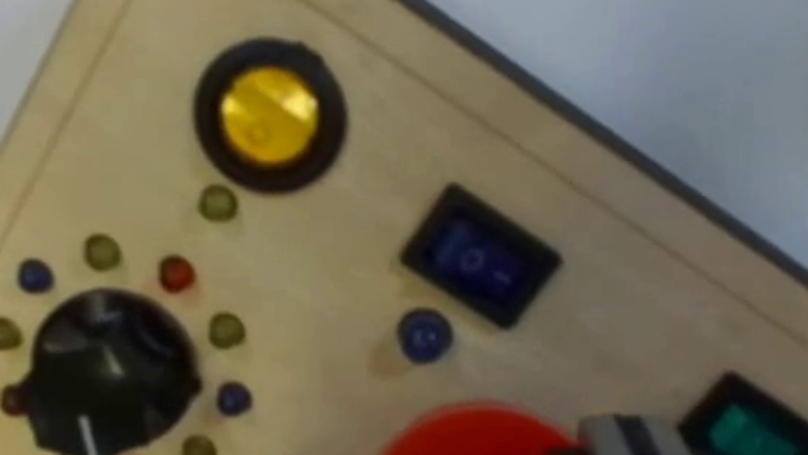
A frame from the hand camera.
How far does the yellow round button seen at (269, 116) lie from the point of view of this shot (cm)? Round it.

16 centimeters

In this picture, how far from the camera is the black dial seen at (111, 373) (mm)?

163 millimeters

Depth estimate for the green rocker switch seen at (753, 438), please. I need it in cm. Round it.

17 centimeters

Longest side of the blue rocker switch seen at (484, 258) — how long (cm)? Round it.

2 centimeters

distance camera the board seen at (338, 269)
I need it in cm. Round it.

17 centimeters

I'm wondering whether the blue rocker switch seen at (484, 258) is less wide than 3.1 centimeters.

yep

